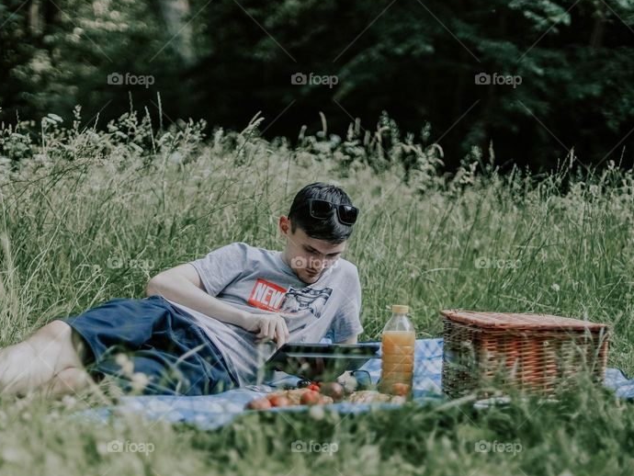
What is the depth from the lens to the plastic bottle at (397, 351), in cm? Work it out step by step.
Opposite edges: (400, 304), (396, 395)
Actual span across the line of sight ≈ 31.4 cm
Span in the image = √((400 - 396)² + (395 - 304)²) = 91 px
Focal length ≈ 830 px
Depth = focal length · actual span / span in the image = 830 · 31.4 / 91 = 286.4 cm
